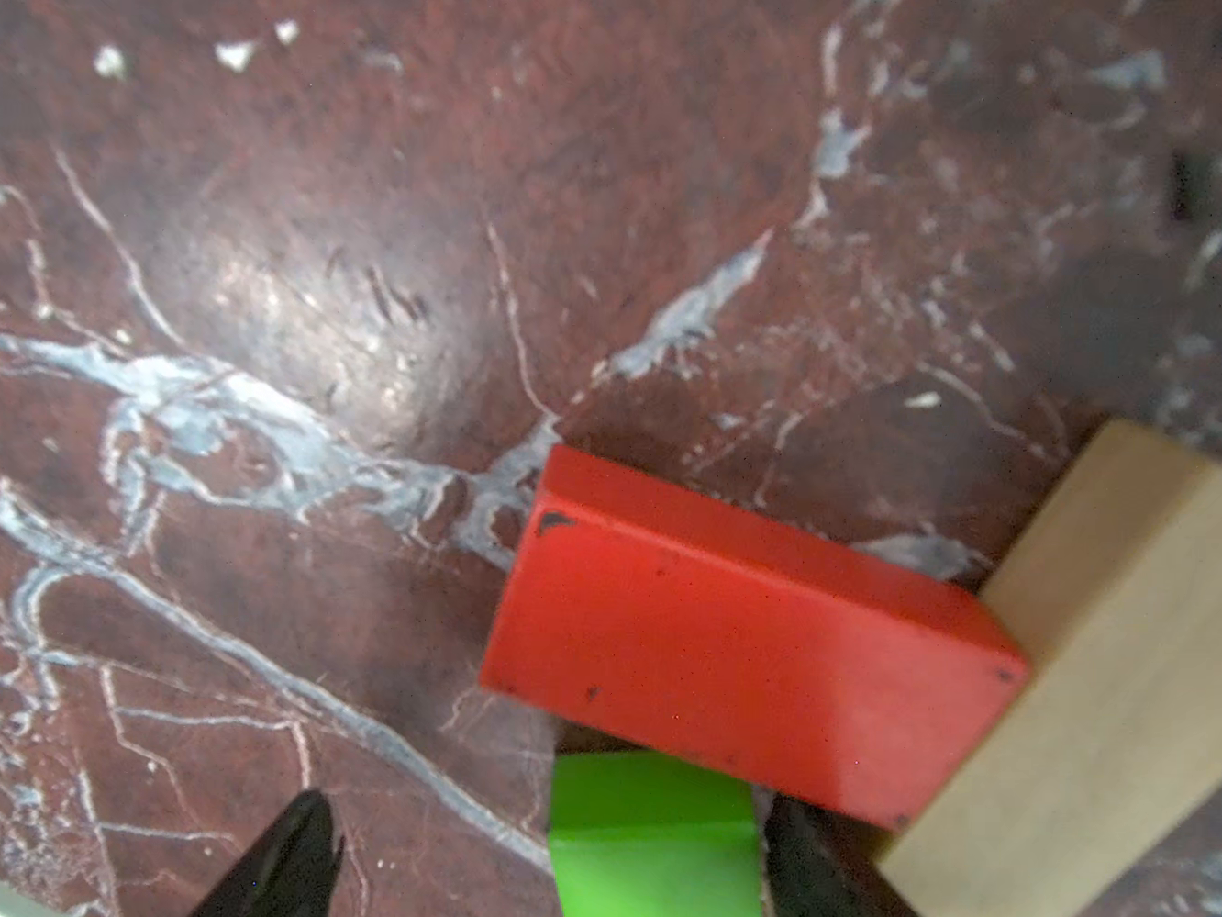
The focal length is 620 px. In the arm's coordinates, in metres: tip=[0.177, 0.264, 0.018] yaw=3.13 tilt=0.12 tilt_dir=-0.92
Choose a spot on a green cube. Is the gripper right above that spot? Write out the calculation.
Green cube: pixel (653, 861)
Where the gripper would land: (550, 820)
Offset right in the picture ≈ 0.016 m
Offset up in the picture ≈ -0.003 m
Picture right, in the arm's axes = (cos(yaw), sin(yaw)) = (cos(3.13), sin(3.13)) = (-1.000, 0.012)
Picture up, in the arm's axes = (-sin(yaw), cos(yaw)) = (-0.012, -1.000)
Move = offset right × picture right + offset up × picture up = 0.016 × (-1.000, 0.012) + (-0.003) × (-0.012, -1.000) = (-0.016, 0.003) m
New position = tip + move = (0.177, 0.264) + (-0.016, 0.003) = (0.161, 0.267) m
Distance to move = √((-0.016)² + 0.003²) = 0.016 m
Lined up (within 0.02 m)? 0.016 < 0.02, so yes
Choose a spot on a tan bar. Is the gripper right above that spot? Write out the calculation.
Tan bar: pixel (1167, 671)
Where the gripper would land: (550, 820)
Offset right in the picture ≈ 0.072 m
Offset up in the picture ≈ 0.037 m
Picture right, in the arm's axes = (cos(yaw), sin(yaw)) = (cos(3.13), sin(3.13)) = (-1.000, 0.012)
Picture up, in the arm's axes = (-sin(yaw), cos(yaw)) = (-0.012, -1.000)
Move = offset right × picture right + offset up × picture up = 0.072 × (-1.000, 0.012) + 0.037 × (-0.012, -1.000) = (-0.072, -0.036) m
New position = tip + move = (0.177, 0.264) + (-0.072, -0.036) = (0.105, 0.228) m
Distance to move = √((-0.072)² + (-0.036)²) = 0.080 m
Lined up (within 0.02 m)? 0.080 ≥ 0.02, so no
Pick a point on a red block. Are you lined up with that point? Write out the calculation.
Red block: pixel (738, 631)
Where the gripper would land: (550, 820)
Offset right in the picture ≈ 0.023 m
Offset up in the picture ≈ 0.038 m
Picture right, in the arm's axes = (cos(yaw), sin(yaw)) = (cos(3.13), sin(3.13)) = (-1.000, 0.012)
Picture up, in the arm's axes = (-sin(yaw), cos(yaw)) = (-0.012, -1.000)
Move = offset right × picture right + offset up × picture up = 0.023 × (-1.000, 0.012) + 0.038 × (-0.012, -1.000) = (-0.023, -0.038) m
New position = tip + move = (0.177, 0.264) + (-0.023, -0.038) = (0.154, 0.226) m
Distance to move = √((-0.023)² + (-0.038)²) = 0.044 m
Lined up (within 0.02 m)? 0.044 ≥ 0.02, so no
